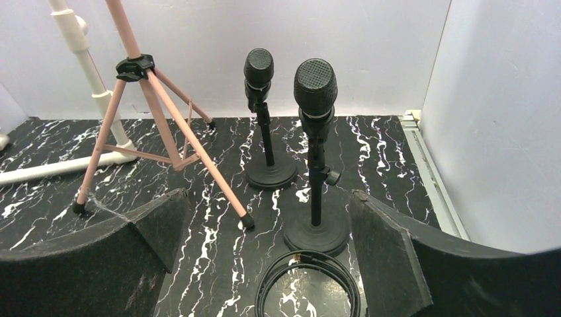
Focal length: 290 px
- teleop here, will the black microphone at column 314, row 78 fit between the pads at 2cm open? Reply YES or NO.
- NO
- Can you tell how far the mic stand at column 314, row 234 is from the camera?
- around 46.6cm
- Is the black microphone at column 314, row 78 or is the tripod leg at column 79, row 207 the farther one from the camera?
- the tripod leg
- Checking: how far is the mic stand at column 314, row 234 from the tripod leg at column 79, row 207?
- around 46.0cm
